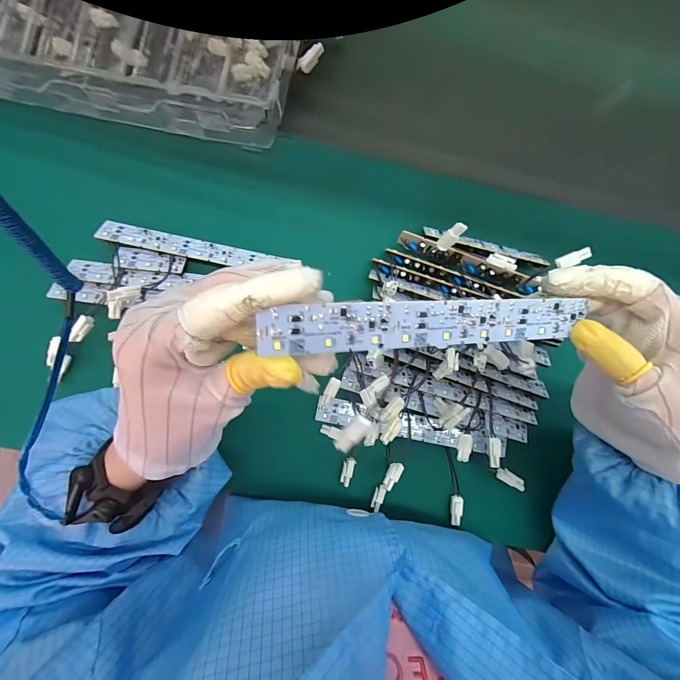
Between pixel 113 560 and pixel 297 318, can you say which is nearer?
pixel 297 318

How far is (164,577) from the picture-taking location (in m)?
0.247

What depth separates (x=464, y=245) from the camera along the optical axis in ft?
1.089

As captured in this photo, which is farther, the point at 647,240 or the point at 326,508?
the point at 647,240

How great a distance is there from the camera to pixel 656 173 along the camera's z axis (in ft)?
1.791

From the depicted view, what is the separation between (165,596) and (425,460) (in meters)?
0.239

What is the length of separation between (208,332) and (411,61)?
1.726 feet

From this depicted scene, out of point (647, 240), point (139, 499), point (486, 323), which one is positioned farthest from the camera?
point (647, 240)

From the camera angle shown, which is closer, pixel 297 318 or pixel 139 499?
pixel 297 318

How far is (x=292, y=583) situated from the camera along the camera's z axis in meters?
0.197

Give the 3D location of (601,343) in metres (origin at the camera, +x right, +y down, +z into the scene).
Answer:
(0.148, 0.002, 0.187)

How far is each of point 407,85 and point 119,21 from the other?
0.354m

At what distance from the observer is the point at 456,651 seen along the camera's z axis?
0.563 ft

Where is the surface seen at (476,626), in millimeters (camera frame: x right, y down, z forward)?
(74, 154, 178)

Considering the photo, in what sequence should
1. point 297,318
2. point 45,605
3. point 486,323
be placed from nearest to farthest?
point 297,318 < point 486,323 < point 45,605

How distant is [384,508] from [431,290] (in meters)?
0.219

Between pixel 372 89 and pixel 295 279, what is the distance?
493 millimetres

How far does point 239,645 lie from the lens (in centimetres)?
16.9

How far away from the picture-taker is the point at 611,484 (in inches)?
8.60

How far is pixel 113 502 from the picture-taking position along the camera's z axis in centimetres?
19.9

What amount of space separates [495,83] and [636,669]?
58.7 cm

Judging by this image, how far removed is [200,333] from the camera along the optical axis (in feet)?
0.453

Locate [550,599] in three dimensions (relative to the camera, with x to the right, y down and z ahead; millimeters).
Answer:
(218, 269, 343)
